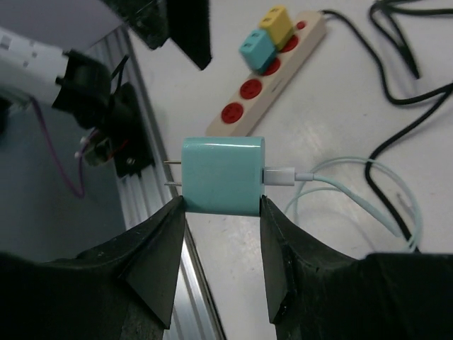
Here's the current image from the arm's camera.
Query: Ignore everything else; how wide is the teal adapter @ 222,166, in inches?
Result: Approximately 1.6 in
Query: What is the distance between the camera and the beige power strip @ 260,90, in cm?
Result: Approximately 39.7 cm
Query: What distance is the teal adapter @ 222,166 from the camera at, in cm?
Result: Approximately 14.1 cm
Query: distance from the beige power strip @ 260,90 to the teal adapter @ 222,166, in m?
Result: Approximately 0.282 m
